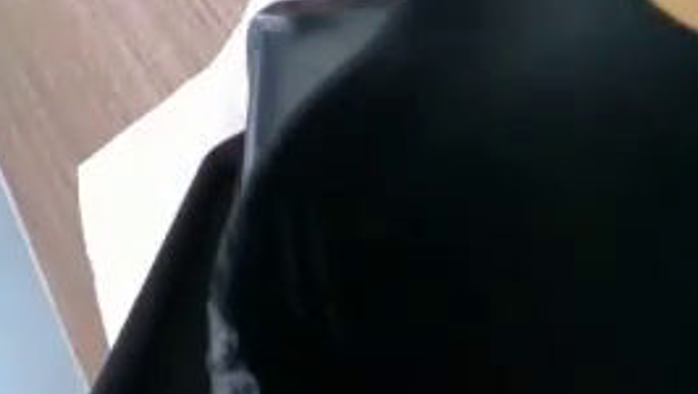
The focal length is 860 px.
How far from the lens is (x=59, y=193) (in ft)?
1.057

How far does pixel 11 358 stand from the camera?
45.93 inches

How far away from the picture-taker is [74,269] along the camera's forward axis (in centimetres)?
30.1

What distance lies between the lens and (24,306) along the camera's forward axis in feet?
3.963

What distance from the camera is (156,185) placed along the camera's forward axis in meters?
0.231
